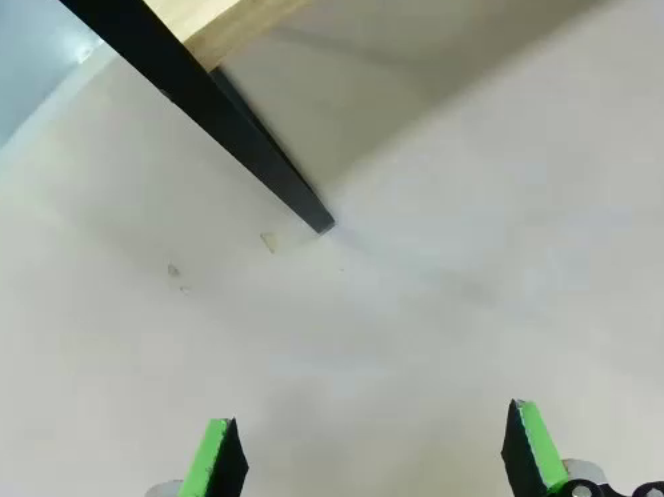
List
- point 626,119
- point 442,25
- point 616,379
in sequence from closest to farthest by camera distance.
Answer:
1. point 616,379
2. point 626,119
3. point 442,25

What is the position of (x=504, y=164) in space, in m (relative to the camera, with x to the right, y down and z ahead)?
(0.092, -0.045, 0.244)

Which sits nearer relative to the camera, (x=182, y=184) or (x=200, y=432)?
(x=200, y=432)

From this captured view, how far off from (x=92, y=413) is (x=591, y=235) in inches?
12.08

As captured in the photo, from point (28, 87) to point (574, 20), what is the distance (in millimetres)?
1937

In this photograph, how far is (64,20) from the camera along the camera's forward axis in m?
1.488

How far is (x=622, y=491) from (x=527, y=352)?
9.6 centimetres

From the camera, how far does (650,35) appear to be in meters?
0.241

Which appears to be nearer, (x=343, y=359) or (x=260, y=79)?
(x=343, y=359)

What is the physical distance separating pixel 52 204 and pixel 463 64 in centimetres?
28.3

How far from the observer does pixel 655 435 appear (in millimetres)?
201

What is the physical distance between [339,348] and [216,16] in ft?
0.587

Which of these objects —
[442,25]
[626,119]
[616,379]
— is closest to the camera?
[616,379]

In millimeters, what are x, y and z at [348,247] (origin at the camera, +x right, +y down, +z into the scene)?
(9, -1, 252)

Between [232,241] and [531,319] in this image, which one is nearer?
[531,319]

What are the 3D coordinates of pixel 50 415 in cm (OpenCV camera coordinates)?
(-18.7, 10.8, 26.9)

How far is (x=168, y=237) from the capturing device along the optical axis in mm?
273

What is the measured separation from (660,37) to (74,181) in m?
0.401

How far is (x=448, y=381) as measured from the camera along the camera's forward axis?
22.9 cm

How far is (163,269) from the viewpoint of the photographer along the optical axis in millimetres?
270

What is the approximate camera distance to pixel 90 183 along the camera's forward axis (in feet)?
0.966

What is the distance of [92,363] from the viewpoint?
269 mm

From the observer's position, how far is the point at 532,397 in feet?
0.720
